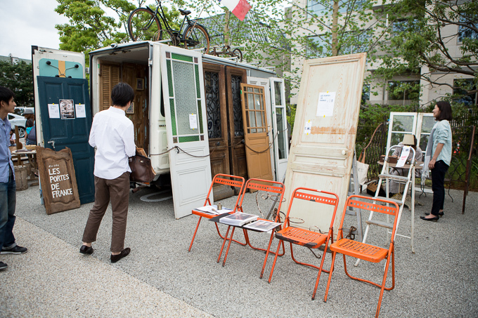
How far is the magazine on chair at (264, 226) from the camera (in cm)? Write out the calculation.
Edges: (242, 226), (280, 224)
Actual size ≈ 38.1 cm
Apparent size = sqrt((280 - 242)^2 + (226 - 224)^2) = 38 px
Focal length ≈ 310 px
Distance from the camera = focal length * actual size / apparent size = 310 * 38.1 / 38 = 310.8 cm
